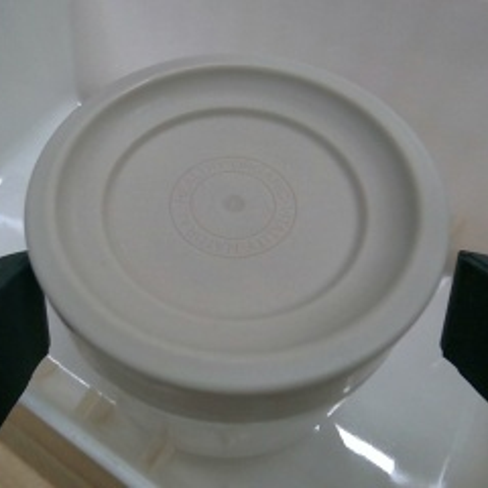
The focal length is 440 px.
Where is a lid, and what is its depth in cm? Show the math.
Pixel: (236, 218)
Opposite edges: (27, 224), (446, 224)
Apparent span = 446 - 27 = 419 px
True span ≈ 7.6 cm
Depth = focal length · true span / apparent span = 440 · 7.6 / 419 = 8.0 cm
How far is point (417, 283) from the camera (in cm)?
7.3
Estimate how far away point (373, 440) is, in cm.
14.1
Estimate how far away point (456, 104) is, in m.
0.139
